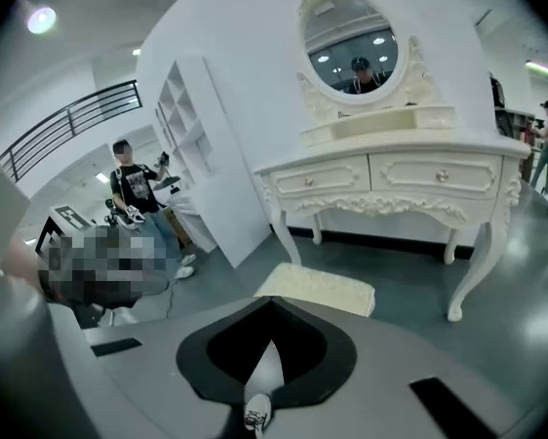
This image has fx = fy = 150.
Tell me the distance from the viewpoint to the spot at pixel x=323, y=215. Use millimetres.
1048 mm

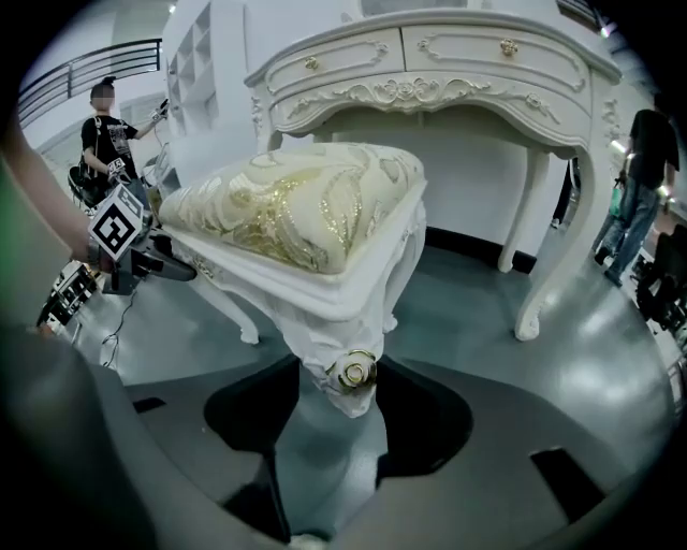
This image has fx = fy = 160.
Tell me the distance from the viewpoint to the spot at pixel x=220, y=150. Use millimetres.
676 mm

